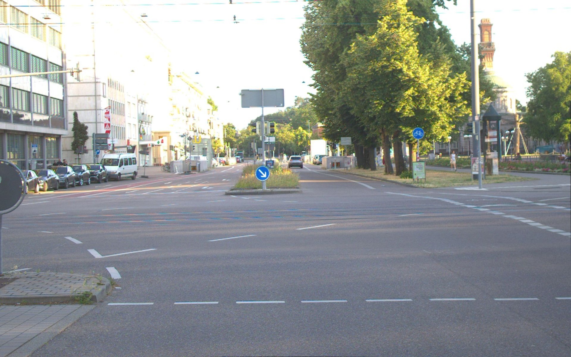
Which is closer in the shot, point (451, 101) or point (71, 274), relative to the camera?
point (71, 274)

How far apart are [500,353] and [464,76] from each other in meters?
54.9

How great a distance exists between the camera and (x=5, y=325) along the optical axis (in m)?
9.60

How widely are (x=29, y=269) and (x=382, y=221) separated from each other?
32.4ft

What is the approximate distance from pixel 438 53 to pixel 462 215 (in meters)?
38.4

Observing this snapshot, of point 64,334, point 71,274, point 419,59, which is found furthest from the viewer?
point 419,59

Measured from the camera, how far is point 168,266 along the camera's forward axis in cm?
1472

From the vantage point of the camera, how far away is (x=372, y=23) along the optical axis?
2700 inches

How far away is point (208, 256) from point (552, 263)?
5267 millimetres

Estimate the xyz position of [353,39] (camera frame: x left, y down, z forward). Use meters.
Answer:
(-4.84, -9.33, 70.63)

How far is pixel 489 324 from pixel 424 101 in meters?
52.6

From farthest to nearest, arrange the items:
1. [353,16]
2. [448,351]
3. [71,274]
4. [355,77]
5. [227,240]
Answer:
[355,77]
[353,16]
[227,240]
[71,274]
[448,351]

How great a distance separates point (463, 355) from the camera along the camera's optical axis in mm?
8173

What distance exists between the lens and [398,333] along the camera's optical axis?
30.1 ft

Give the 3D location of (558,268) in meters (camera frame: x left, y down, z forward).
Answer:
(-3.83, 1.30, 14.21)

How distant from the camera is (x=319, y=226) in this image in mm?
21858

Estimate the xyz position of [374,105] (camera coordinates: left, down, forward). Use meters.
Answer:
(-6.74, -5.06, 75.15)

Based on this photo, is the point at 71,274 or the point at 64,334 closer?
the point at 64,334

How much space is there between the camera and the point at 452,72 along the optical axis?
62.0 m

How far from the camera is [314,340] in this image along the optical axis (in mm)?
8922

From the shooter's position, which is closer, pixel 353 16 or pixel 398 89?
pixel 398 89

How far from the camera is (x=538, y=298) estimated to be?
11.4 m

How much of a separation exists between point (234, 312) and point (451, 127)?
51.5 meters
